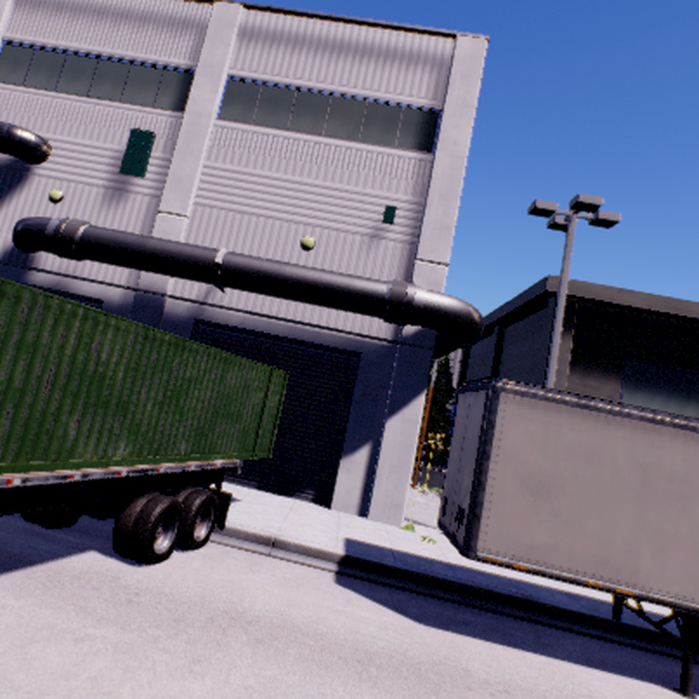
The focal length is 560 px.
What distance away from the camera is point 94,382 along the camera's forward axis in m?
7.39

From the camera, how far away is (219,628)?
7321 millimetres

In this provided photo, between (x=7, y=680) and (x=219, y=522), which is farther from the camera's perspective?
(x=219, y=522)

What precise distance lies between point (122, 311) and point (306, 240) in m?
5.99

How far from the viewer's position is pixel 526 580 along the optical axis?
1296cm

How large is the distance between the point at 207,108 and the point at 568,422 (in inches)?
553

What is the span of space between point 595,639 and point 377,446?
267 inches

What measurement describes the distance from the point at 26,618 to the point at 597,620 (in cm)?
986

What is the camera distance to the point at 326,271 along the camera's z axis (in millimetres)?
15201

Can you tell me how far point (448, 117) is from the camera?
16.8m

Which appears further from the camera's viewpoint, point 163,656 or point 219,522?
point 219,522

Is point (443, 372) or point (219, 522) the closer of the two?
point (219, 522)

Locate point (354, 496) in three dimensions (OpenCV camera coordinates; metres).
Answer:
(0.08, 4.02, 15.87)

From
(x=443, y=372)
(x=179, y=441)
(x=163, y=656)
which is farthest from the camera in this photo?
(x=443, y=372)

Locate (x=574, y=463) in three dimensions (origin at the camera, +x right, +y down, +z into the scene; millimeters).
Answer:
(3507, 1754, 9246)

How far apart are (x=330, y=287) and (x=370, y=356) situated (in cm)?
257

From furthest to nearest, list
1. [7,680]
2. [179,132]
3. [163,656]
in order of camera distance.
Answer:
[179,132], [163,656], [7,680]

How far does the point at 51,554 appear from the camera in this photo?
8.34m

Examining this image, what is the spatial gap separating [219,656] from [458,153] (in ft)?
48.1

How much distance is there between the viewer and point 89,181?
658 inches

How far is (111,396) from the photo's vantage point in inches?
307

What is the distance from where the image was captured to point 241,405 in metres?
11.9

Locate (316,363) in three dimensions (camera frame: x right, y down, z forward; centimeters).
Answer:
(-102, 36, 1652)
